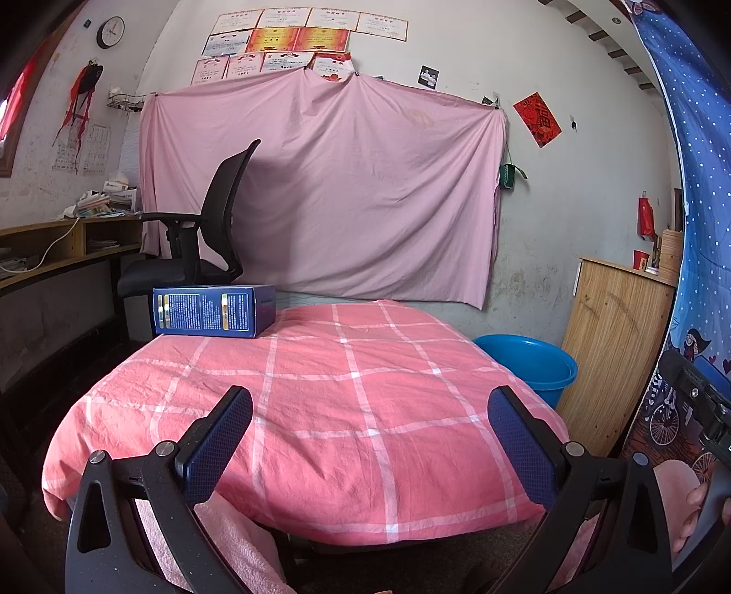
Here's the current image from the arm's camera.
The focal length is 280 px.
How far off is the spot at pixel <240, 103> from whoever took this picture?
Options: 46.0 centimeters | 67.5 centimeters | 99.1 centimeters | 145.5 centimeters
99.1 centimeters
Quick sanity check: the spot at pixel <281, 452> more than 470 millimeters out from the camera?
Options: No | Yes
No
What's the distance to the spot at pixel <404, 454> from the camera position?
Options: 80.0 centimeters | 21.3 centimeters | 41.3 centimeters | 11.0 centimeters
21.3 centimeters
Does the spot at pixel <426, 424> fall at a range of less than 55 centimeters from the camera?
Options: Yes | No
Yes
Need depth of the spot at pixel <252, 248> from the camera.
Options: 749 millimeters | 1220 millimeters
1220 millimeters
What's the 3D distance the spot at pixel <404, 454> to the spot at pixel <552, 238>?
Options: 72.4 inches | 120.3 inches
72.4 inches
